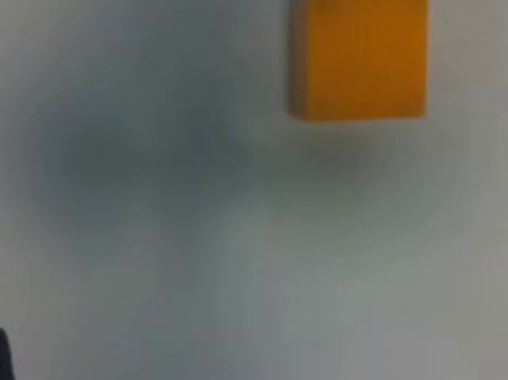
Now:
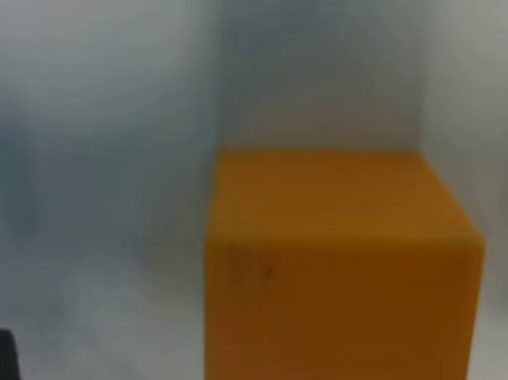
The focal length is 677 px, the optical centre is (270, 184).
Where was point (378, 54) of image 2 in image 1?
out of view
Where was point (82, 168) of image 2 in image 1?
[192, 40]
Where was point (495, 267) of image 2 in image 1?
[438, 87]
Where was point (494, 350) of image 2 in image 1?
[446, 144]
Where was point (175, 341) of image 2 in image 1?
[250, 154]
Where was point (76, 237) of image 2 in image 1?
[189, 86]
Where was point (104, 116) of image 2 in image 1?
[205, 7]
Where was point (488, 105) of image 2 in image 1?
out of view
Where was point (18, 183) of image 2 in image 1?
[155, 53]
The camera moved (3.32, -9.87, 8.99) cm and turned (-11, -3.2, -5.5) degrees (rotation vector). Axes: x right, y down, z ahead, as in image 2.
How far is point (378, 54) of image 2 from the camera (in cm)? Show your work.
Match in image 1: out of view, so can't triangulate
Estimated depth ≈ 13.9 cm
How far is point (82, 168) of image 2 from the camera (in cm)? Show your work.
Match in image 1: (192, 40)
Lens distortion: small
Corrected for the turn = (192, 40) rotated by (11, 3.2, 5.5) degrees = (248, -108)
Parallax in y = -108 - 168 = -276 px
Pixels from centre = -108 - 184 = -292 px
Depth = (focal length · move down - pixels from centre · move ahead) / parallax = (677 · (-9.87) - (-292) · 8.99) / (-276) = (-6681.99 - (-2625.08)) / (-276) = -4056.91 / (-276) = 14.7 cm
